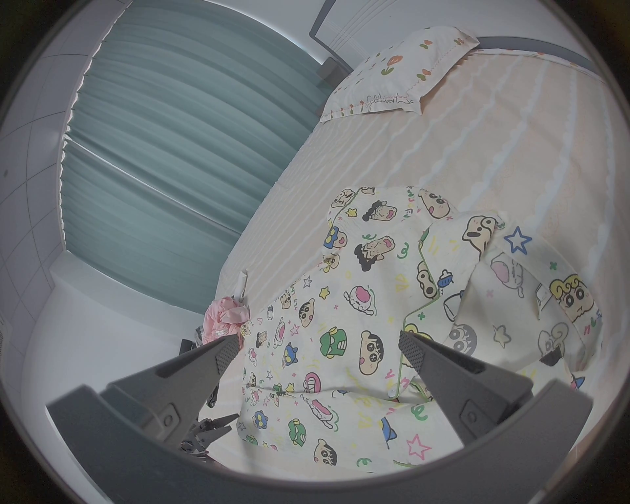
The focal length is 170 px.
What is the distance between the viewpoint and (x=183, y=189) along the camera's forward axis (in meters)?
1.234

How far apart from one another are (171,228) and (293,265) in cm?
170.8

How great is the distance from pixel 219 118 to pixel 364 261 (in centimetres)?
153.6

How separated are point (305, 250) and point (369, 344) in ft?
0.862

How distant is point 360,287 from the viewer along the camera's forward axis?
0.768 feet

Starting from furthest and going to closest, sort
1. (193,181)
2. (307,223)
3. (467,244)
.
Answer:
(193,181) → (307,223) → (467,244)

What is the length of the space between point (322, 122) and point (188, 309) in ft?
9.222

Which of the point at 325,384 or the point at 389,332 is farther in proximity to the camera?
the point at 325,384

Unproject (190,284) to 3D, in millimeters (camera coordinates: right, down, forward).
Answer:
(-1592, 408, 1862)

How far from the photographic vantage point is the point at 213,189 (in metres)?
1.318

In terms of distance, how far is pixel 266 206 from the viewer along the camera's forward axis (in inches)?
41.00

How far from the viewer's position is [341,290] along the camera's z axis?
263 millimetres

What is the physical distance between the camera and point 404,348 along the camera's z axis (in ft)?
0.271

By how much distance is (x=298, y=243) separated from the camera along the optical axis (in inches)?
17.77

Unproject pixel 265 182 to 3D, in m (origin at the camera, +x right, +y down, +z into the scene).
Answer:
(-0.434, -0.612, 1.402)

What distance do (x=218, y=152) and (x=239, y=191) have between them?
0.378m

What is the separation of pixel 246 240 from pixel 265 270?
2.102ft

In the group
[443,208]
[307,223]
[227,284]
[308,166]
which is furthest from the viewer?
[227,284]

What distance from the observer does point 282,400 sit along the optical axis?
237 mm

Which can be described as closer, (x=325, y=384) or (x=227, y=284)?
(x=325, y=384)

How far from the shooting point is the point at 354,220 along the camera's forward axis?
0.280 meters

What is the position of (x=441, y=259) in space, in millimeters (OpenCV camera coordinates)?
(129, 7, 148)

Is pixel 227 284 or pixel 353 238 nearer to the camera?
pixel 353 238
